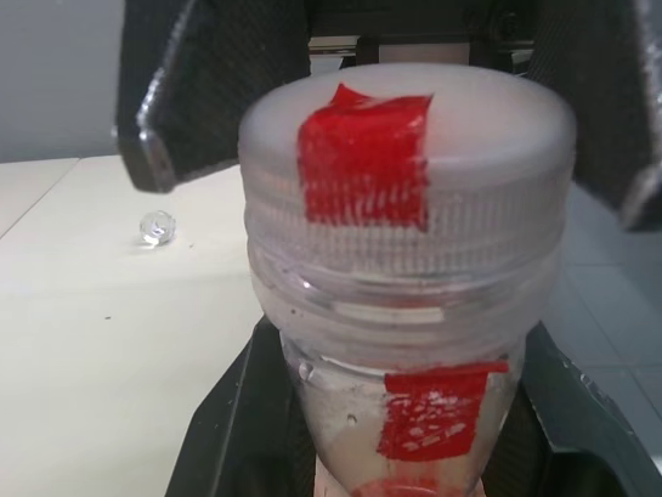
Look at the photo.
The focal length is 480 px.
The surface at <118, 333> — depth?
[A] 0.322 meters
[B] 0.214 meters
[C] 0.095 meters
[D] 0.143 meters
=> A
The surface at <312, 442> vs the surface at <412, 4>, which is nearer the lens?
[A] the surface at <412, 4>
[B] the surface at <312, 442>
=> B
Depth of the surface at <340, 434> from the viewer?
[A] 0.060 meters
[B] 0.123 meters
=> A
